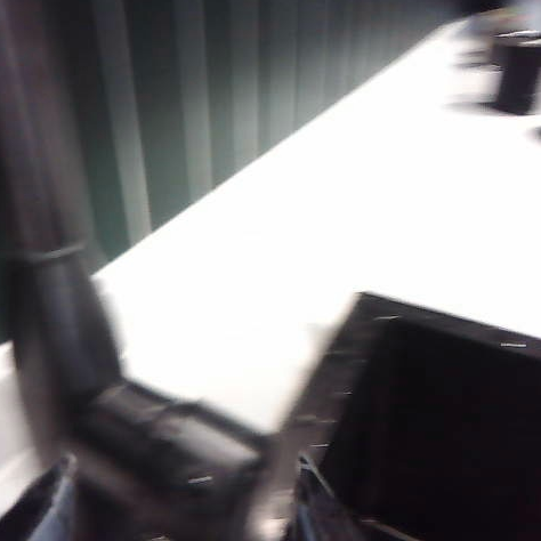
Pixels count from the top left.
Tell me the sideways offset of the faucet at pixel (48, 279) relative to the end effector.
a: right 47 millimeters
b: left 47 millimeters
b
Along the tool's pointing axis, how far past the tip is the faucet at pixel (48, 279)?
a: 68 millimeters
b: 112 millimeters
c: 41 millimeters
a
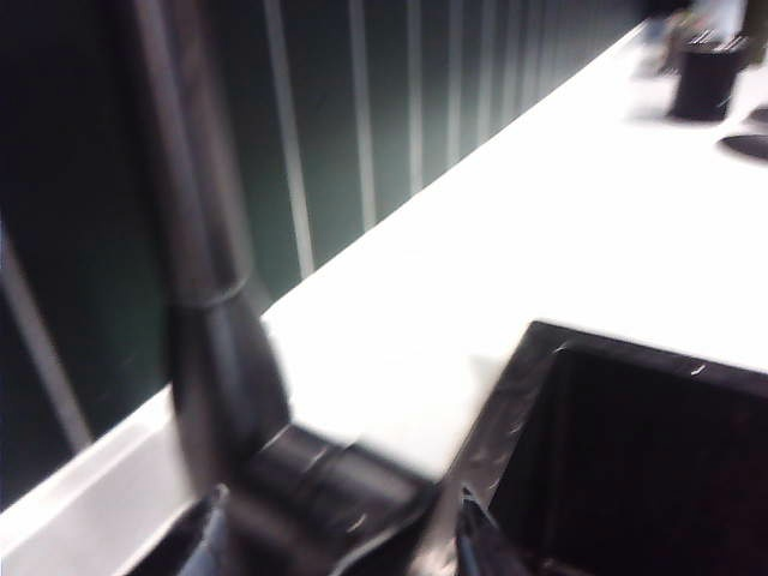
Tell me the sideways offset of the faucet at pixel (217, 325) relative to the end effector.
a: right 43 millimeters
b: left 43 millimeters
b
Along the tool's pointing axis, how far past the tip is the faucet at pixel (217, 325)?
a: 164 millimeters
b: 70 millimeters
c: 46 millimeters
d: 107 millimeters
b
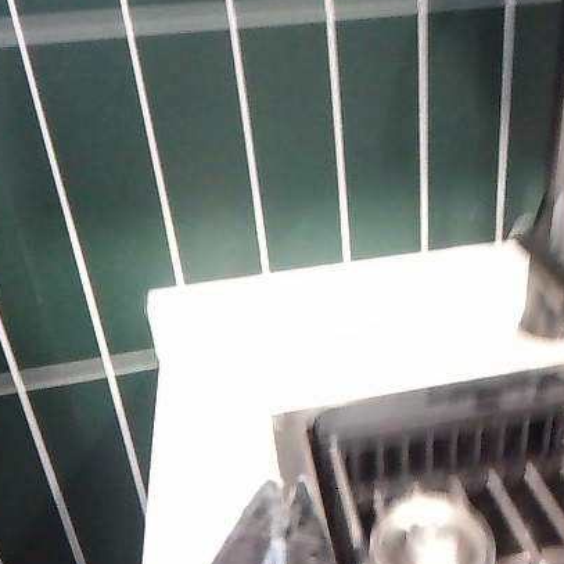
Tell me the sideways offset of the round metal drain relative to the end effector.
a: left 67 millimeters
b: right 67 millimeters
b
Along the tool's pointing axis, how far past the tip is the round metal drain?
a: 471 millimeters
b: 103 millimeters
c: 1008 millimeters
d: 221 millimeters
d
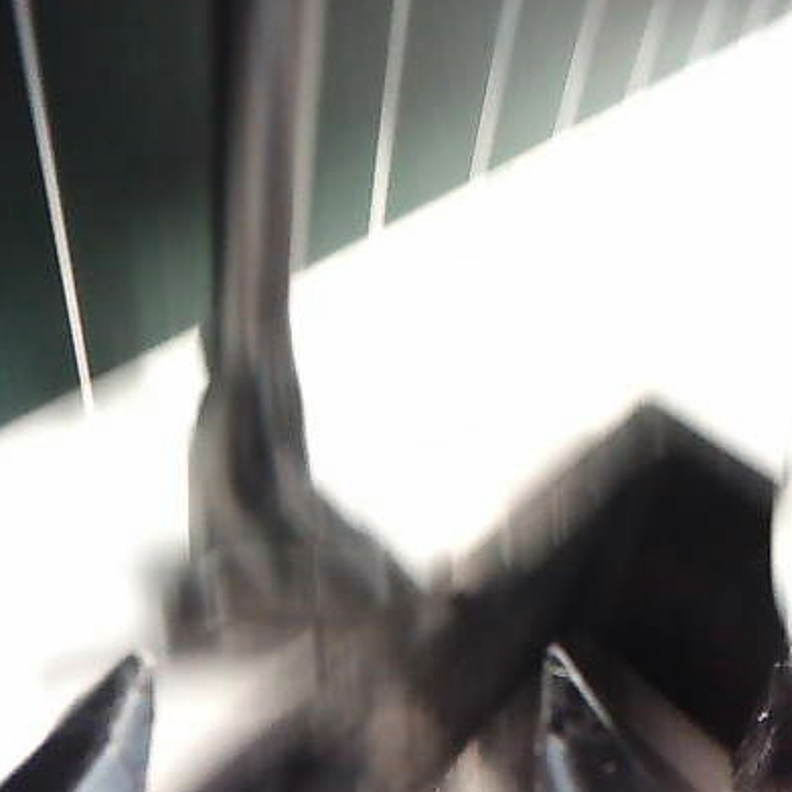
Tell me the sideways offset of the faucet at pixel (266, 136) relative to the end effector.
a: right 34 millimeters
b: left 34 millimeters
b
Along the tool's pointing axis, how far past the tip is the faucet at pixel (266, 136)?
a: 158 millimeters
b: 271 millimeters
a
